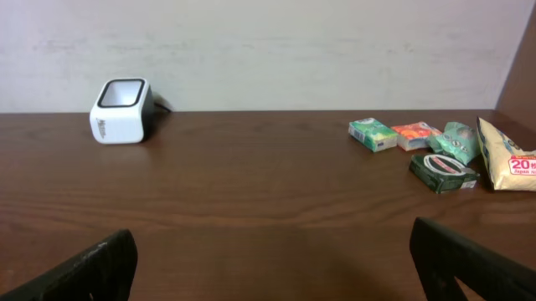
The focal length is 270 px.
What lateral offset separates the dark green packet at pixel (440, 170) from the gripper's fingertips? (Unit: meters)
right: 0.245 m
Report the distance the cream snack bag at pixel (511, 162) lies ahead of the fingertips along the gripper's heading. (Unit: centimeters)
roughly 25.6 cm
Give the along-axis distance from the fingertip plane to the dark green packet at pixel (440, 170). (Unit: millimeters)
roughly 265 mm
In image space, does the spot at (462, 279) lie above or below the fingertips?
below
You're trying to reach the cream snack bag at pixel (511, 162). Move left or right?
right
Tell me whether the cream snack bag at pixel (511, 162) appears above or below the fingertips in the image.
above
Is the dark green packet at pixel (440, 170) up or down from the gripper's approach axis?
down
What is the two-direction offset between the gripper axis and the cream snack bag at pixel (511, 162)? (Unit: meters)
right: 0.332 m, down: 0.097 m
